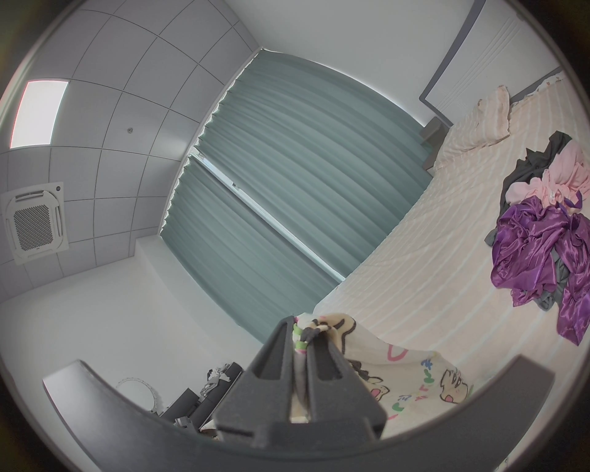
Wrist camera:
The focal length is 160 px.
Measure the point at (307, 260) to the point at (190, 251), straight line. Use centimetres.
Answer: 175.6
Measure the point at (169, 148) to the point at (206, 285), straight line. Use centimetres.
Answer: 197.2
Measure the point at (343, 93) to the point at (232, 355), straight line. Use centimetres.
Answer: 330.9
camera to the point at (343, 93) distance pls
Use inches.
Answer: 49.0
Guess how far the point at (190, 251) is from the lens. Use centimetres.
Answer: 212.1
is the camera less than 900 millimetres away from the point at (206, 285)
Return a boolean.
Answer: False
